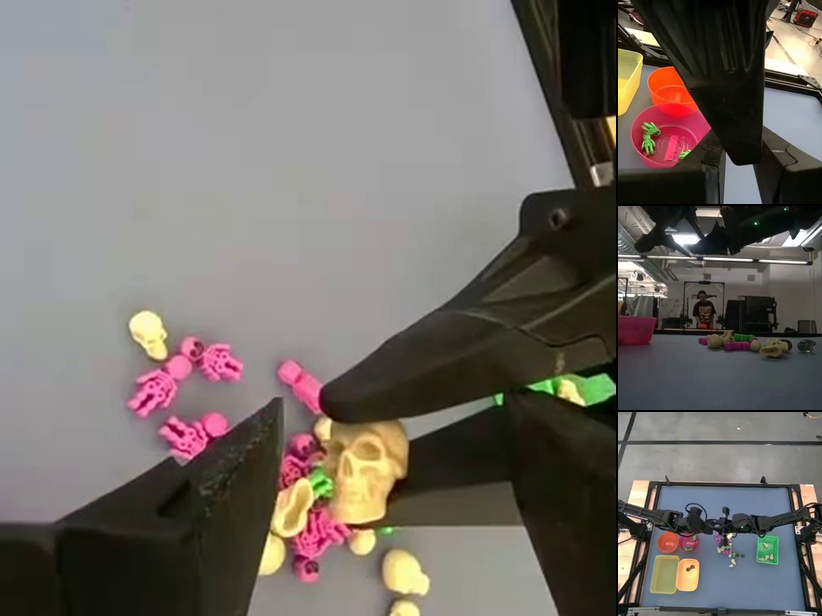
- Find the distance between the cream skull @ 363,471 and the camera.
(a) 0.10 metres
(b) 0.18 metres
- (a) 0.10 metres
